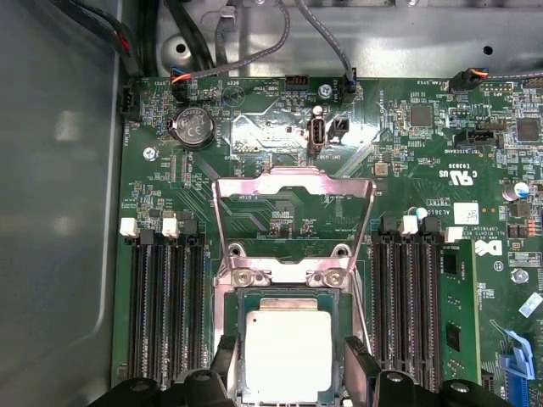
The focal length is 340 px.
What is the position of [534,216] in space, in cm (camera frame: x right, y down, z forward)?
(13.9, 0.5, 17.6)

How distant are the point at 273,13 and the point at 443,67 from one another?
0.107 metres

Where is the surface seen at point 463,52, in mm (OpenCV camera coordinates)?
(115, -93, 199)

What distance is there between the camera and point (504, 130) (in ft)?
0.593

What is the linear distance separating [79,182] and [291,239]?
4.09 inches

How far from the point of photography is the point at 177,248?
171 mm

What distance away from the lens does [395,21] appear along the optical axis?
0.201 metres

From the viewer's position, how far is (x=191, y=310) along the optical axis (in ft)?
0.560

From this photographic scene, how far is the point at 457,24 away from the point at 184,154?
0.594ft

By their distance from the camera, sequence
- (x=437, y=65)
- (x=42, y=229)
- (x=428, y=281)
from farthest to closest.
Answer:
(x=437, y=65) > (x=428, y=281) > (x=42, y=229)

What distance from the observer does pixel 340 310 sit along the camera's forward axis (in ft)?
0.554

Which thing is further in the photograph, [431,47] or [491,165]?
[431,47]

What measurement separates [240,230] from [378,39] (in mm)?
141

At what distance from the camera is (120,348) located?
0.558ft

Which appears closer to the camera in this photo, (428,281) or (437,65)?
(428,281)

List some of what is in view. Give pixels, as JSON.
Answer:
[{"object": "cpu cover", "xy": [293, 180]}]

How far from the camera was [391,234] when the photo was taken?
0.162m

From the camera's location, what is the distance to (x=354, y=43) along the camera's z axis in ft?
0.657
